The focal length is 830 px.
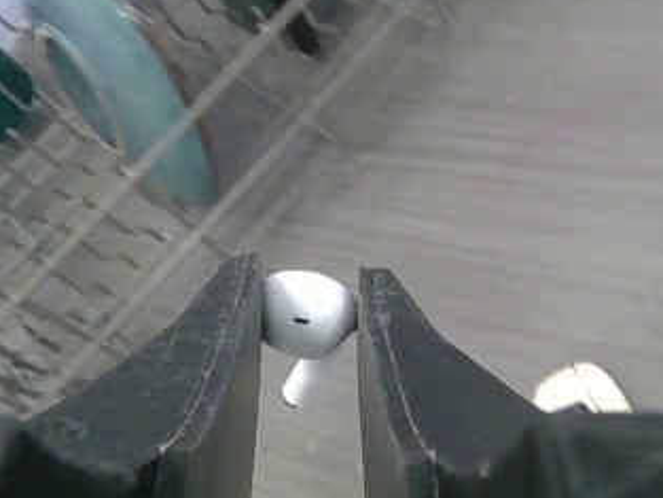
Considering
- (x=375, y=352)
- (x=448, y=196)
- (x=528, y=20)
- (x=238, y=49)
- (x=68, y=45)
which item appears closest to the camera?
(x=375, y=352)

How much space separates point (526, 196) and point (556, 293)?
7.0 centimetres

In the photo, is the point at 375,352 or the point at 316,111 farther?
the point at 316,111

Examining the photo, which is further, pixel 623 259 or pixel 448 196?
pixel 448 196

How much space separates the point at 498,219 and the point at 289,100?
7.71 inches

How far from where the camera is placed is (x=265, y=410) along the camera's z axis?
0.533 metres

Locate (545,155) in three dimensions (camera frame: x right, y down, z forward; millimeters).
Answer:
(139, -61, 538)

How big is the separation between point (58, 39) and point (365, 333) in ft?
1.402

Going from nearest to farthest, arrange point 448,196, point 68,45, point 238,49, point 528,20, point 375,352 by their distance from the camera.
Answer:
point 375,352 → point 68,45 → point 448,196 → point 528,20 → point 238,49

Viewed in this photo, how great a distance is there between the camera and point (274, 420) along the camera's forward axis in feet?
1.726

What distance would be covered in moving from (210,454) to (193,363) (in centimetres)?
1.9

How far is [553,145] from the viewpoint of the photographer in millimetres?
540

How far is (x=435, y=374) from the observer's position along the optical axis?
0.095 metres

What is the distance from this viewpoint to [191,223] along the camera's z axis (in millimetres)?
605

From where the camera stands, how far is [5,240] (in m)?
0.662

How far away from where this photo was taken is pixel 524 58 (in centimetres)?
57.9

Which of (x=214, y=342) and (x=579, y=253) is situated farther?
(x=579, y=253)

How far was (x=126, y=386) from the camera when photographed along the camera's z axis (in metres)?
0.090

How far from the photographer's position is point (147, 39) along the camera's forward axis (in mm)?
431

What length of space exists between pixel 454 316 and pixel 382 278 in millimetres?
382

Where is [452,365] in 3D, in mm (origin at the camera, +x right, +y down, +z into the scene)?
(14, 13, 98)

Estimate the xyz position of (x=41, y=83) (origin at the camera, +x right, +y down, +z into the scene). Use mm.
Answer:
(-260, -148, 731)

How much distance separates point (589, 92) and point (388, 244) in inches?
6.61
